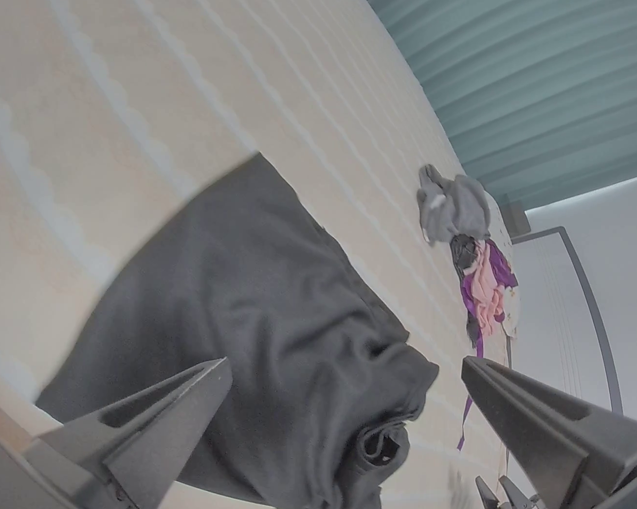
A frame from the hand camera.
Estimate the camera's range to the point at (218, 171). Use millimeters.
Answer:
Roughly 181 mm.
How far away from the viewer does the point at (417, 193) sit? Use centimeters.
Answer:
Looks like 47.4 cm.
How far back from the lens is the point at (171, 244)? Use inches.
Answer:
Looks like 5.4 in.
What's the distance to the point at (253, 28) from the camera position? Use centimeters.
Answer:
It's roughly 23.7 cm from the lens.
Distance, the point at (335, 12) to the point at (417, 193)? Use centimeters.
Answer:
My estimate is 48.6 cm.
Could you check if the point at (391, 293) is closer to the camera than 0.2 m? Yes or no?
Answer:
No
